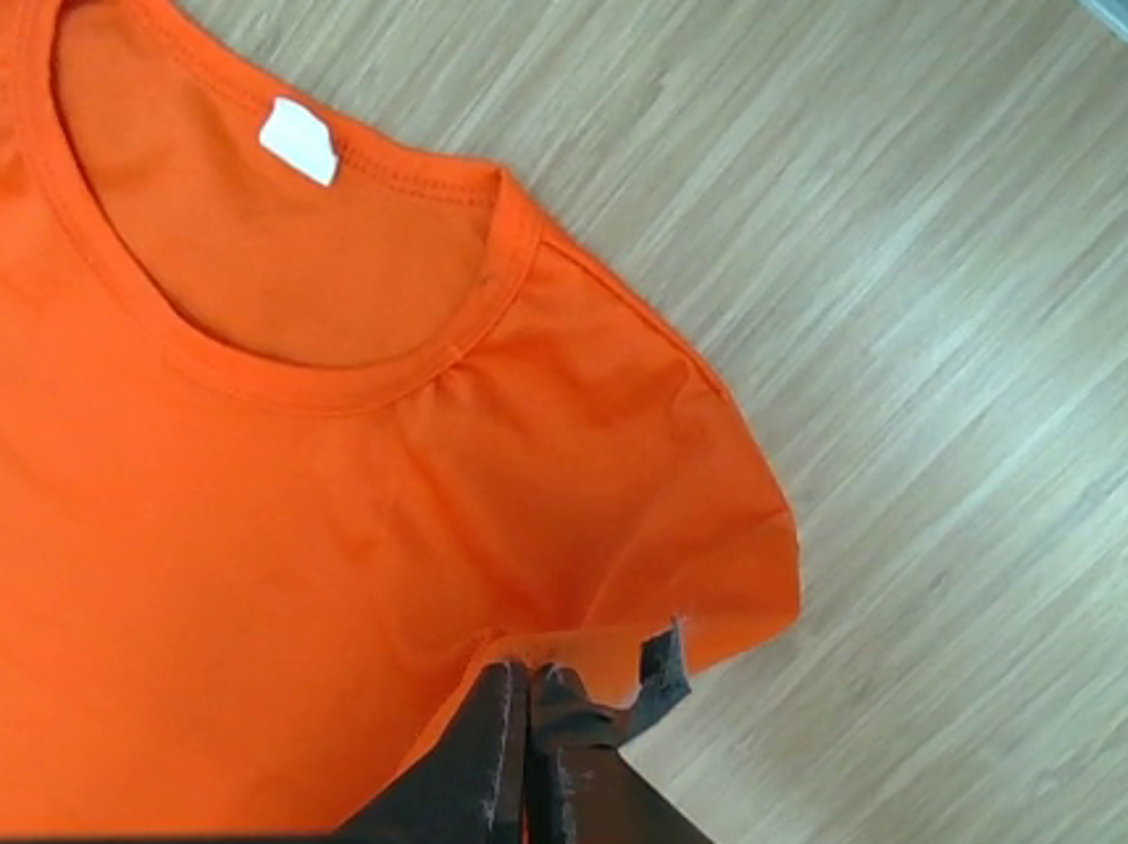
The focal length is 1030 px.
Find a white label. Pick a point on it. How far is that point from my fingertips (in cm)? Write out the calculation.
Where the fingertips would meet: pixel (528, 691), depth ≈ 14.9 cm
White label: pixel (301, 140), depth ≈ 30.8 cm
Forward = object depth - fingertip depth = 30.8 - 14.9 = 15.9 cm
Right of the fingertips ≈ -7.1 cm
Down from the fingertips ≈ -14.6 cm
Straight-line distance = √(forward² + right² + down²) = √(15.9² + (-7.1)² + (-14.6)²) = 22.7 cm
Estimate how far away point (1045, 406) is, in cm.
27.7
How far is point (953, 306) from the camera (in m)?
0.278
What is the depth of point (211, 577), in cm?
33.3
